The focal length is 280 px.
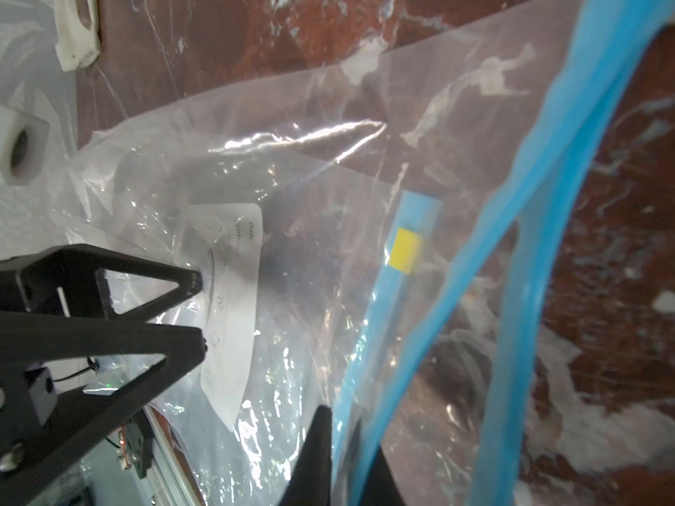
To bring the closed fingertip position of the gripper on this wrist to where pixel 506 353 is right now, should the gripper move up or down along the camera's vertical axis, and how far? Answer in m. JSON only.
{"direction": "up", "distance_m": 0.021}

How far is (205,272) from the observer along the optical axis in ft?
0.70

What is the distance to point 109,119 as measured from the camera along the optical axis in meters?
0.34

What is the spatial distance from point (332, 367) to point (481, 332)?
71mm

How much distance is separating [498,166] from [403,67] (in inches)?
1.92

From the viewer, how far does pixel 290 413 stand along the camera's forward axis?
0.16m

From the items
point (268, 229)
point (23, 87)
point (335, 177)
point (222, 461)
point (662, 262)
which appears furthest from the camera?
point (23, 87)

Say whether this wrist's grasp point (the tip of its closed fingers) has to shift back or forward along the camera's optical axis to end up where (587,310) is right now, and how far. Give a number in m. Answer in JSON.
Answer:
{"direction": "back", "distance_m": 0.018}

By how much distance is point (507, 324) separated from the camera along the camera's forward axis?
0.09 metres

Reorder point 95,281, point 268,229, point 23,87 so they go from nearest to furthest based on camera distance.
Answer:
point 268,229 → point 95,281 → point 23,87

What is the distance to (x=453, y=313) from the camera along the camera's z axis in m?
0.10

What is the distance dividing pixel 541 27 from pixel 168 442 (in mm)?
401

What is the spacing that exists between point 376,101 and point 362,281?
2.68 inches

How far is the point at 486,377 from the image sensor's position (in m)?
0.09

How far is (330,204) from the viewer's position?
0.429ft

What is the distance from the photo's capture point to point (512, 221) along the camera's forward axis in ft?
0.28

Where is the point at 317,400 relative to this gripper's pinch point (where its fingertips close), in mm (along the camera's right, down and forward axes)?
(-11, 19, 50)

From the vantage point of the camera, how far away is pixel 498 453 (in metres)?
0.09

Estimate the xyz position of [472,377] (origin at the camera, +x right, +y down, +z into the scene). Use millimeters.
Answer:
(46, 40, 97)

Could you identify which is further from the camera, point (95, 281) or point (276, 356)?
point (95, 281)

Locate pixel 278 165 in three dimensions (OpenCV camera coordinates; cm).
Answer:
(-3.1, -4.3, 15.1)

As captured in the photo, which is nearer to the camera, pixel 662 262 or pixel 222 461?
pixel 662 262

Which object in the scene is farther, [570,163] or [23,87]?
[23,87]

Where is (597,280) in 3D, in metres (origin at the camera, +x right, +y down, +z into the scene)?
(0.069, 0.007, 0.075)

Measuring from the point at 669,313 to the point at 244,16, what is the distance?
0.21 metres

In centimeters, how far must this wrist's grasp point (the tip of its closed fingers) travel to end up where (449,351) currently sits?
4.4
